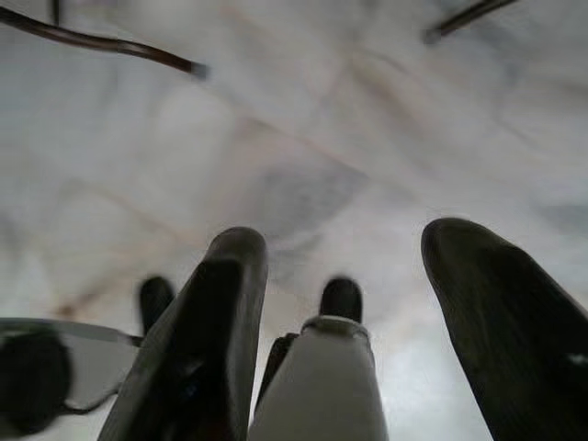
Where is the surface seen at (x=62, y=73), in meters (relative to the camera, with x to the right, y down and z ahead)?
(-0.529, -0.329, 0.836)

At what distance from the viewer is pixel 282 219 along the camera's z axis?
2.171 ft

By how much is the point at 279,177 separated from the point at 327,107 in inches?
6.17

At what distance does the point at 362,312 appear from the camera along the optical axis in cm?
63.6

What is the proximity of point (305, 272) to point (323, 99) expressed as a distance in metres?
0.318

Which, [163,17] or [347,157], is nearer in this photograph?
[347,157]

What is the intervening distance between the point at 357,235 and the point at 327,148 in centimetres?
16.6

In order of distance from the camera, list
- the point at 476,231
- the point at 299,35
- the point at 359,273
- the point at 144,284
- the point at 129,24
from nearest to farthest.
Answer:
the point at 476,231, the point at 144,284, the point at 359,273, the point at 299,35, the point at 129,24

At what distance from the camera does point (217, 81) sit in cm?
73.2

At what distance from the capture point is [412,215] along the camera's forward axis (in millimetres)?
648

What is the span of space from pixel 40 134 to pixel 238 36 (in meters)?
0.504

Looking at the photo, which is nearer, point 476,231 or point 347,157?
point 476,231

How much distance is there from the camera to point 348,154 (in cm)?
66.5

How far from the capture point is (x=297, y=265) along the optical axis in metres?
0.652

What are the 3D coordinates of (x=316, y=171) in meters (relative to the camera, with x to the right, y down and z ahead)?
(0.040, -0.083, 0.666)

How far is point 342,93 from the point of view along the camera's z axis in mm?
682

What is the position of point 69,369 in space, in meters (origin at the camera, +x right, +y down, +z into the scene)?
(-0.208, 0.141, 0.340)

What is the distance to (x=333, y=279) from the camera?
647 millimetres

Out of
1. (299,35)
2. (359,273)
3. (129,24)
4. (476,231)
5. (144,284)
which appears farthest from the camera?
(129,24)

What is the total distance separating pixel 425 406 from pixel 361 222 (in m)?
0.326

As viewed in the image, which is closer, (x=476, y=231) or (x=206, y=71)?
(x=476, y=231)

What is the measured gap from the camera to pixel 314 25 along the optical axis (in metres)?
0.727

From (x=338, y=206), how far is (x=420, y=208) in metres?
0.143
